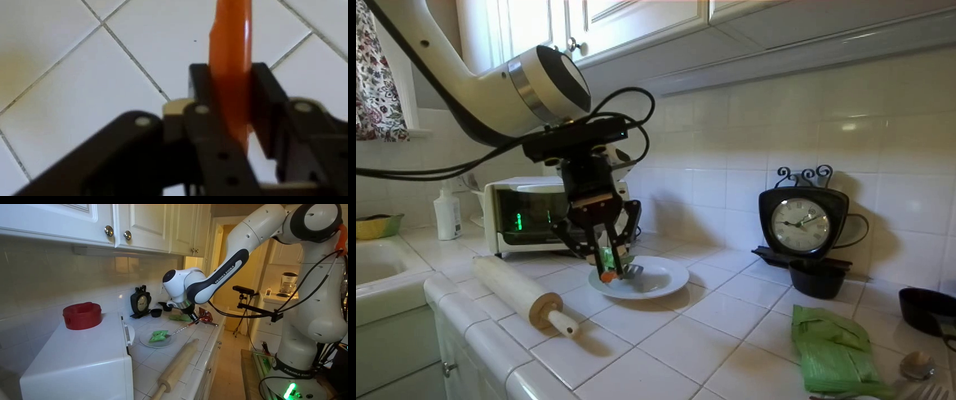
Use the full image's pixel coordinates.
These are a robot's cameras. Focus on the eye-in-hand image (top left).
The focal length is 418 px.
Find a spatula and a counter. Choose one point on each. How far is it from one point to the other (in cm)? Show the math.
Spatula: pixel (234, 9), depth ≈ 15.8 cm
Counter: pixel (73, 113), depth ≈ 30.8 cm
Gap across the image ≈ 11.2 cm
Depth gap = 30.8 - 15.8 = 15.0 cm
Distance = sqrt(gap across the image^2 + depth gap^2) = sqrt(11.2^2 + 15.0^2) = 18.7 cm
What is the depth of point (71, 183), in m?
0.095
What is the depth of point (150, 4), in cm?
32.0
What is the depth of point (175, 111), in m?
0.135
